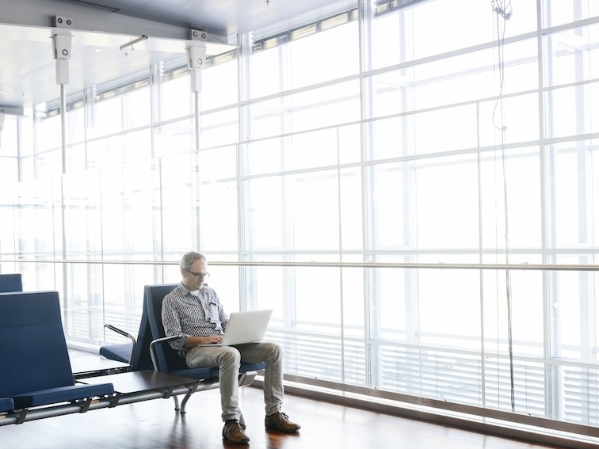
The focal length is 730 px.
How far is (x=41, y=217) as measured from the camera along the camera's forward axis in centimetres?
932

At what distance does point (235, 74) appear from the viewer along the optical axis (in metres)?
9.80

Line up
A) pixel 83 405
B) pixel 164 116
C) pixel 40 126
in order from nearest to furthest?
pixel 83 405
pixel 164 116
pixel 40 126

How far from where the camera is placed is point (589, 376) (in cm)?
464

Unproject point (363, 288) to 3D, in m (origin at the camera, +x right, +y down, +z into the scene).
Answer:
(0.51, 0.52, 5.95)

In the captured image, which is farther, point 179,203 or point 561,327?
point 179,203

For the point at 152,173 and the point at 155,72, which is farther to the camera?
the point at 155,72

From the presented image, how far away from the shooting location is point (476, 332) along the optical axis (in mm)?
5228

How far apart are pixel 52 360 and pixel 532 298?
313cm

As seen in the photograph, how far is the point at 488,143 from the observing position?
517cm

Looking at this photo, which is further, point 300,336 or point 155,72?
point 155,72

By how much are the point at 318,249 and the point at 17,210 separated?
18.1ft

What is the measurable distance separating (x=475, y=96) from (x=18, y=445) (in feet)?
17.3

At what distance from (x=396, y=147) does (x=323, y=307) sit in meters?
2.36

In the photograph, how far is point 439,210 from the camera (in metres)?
5.35

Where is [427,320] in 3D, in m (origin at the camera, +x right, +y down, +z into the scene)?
(0.94, 0.71, 5.42)

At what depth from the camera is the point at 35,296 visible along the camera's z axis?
15.0 ft

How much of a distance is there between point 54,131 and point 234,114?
5.61 metres

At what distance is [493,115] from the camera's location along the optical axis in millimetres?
5229

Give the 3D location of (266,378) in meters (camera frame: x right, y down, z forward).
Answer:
(-0.23, 1.10, 5.16)

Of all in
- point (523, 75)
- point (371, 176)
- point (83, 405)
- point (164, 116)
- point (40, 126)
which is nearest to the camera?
point (83, 405)

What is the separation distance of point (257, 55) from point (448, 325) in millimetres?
5331

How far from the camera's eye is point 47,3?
743cm
